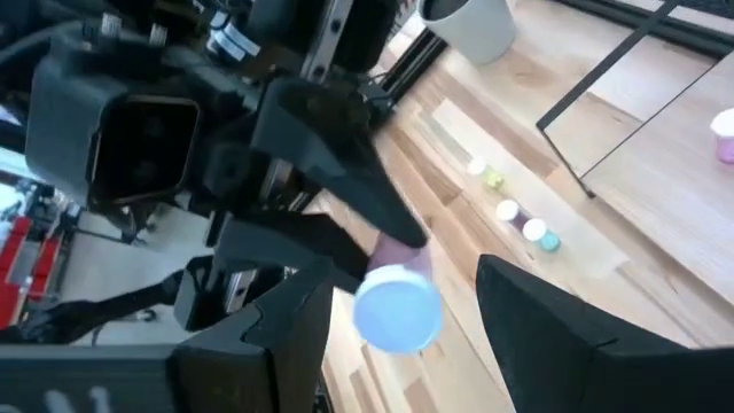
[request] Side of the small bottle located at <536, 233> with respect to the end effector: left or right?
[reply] Right
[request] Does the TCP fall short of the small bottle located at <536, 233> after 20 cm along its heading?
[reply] Yes
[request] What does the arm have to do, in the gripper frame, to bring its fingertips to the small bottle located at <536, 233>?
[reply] 18.2 cm to the right / 12.5 cm down / 30.6 cm forward
